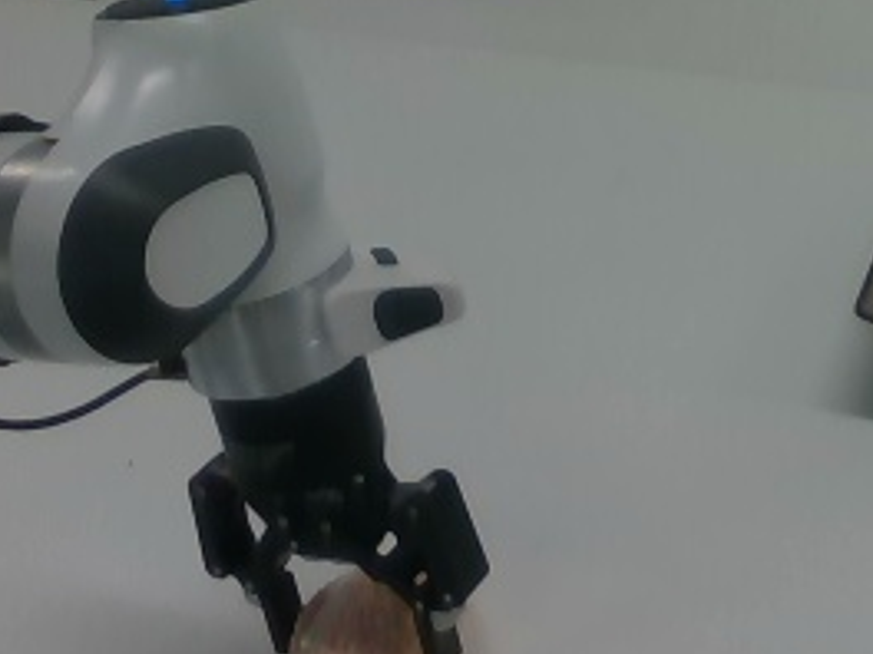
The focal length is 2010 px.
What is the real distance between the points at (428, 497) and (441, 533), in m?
0.02
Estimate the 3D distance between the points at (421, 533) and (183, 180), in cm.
22.0
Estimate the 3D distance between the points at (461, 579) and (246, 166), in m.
0.23
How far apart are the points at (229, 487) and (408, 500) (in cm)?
11.2
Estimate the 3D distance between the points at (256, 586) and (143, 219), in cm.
28.1
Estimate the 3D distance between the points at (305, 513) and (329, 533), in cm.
2.0
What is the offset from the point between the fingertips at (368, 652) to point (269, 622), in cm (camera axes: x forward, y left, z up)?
0.7, 5.0, 1.3
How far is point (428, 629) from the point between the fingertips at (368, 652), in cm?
5.7
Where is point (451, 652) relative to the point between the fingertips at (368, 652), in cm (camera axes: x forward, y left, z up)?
-3.8, -4.3, 0.9
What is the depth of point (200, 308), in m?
0.81
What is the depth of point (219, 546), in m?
0.99
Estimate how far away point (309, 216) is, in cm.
88.3
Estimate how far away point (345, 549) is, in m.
0.94
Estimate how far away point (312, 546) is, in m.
0.96
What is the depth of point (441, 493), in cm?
92.3
